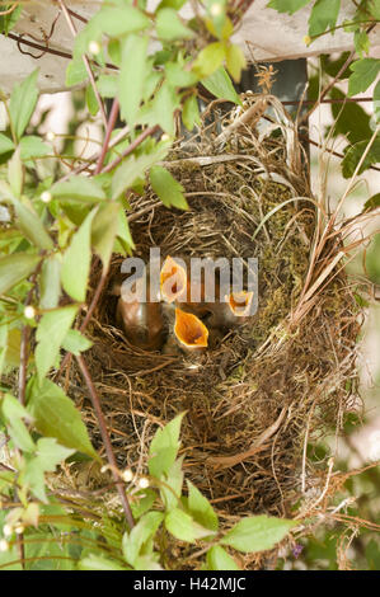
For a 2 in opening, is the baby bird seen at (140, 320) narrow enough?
yes
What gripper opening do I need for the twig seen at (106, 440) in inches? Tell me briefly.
Looks like 0.1 in.
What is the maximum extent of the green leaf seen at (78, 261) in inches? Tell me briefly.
1.3 in or so.
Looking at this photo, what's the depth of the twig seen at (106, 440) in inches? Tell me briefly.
It's about 15.3 in away.
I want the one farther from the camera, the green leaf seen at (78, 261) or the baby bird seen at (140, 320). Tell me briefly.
The baby bird is further away.
